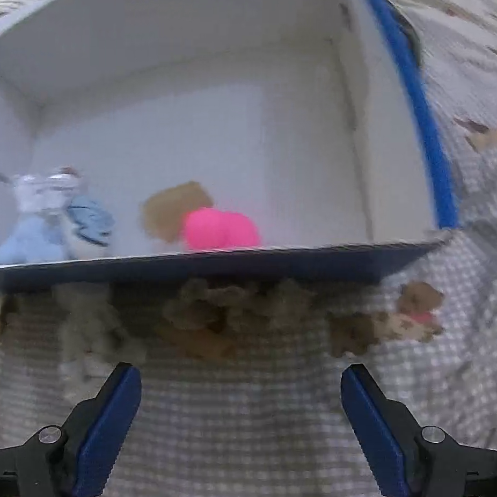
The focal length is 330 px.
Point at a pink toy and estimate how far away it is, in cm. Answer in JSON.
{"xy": [221, 228], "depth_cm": 19.0}
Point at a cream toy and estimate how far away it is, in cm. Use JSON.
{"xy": [89, 324], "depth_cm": 19.3}
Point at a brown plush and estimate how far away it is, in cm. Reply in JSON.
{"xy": [169, 210], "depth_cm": 22.4}
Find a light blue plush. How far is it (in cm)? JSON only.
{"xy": [51, 228], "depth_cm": 20.0}
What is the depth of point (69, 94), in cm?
28.4
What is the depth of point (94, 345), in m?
0.188
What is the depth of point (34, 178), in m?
0.236
